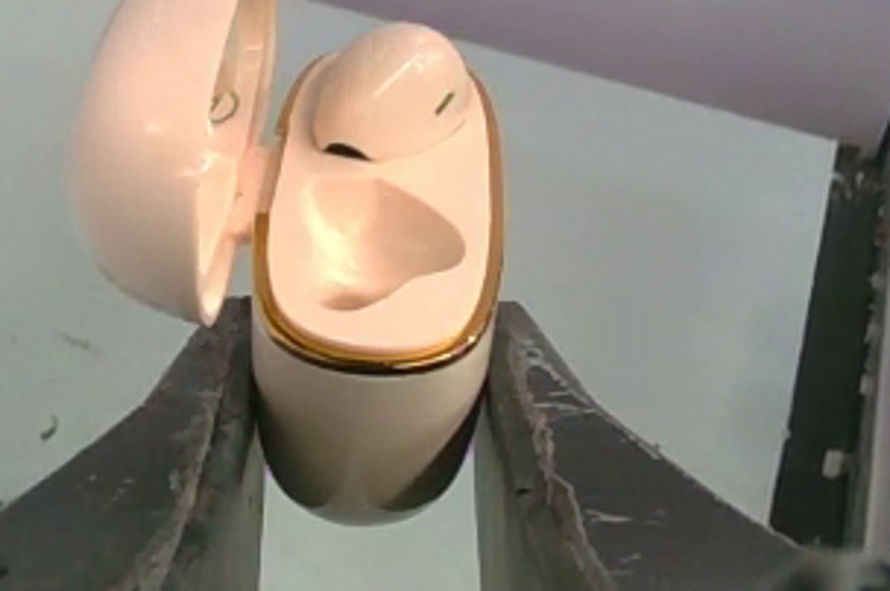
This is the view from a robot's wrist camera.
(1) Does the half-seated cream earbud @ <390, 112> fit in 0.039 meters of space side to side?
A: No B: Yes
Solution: B: Yes
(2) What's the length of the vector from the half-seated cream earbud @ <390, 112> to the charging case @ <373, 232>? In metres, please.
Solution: 0.014 meters.
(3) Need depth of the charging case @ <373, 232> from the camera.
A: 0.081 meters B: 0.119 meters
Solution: B: 0.119 meters
